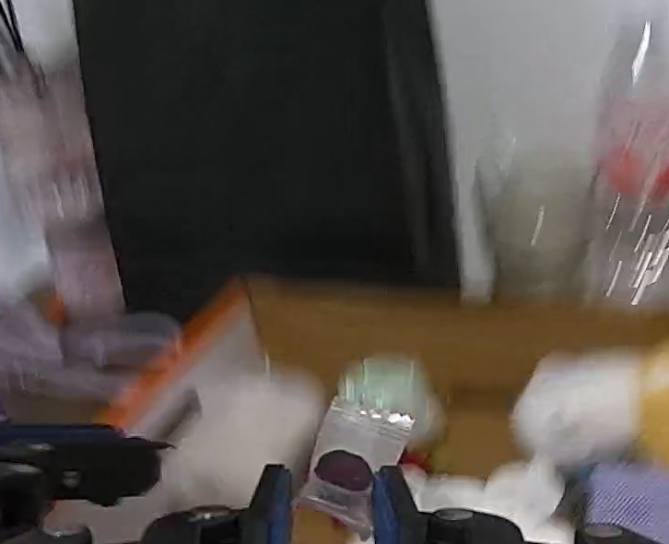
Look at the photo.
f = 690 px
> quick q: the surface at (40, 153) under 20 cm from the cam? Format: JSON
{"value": false}
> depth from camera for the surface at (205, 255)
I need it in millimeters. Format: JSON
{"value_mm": 495}
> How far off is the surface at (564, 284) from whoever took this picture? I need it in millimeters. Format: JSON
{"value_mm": 456}
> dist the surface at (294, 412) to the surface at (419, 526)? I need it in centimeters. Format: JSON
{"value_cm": 27.0}
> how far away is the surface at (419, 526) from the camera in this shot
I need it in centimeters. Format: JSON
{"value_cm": 10.0}
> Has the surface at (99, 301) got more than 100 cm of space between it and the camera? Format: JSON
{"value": false}
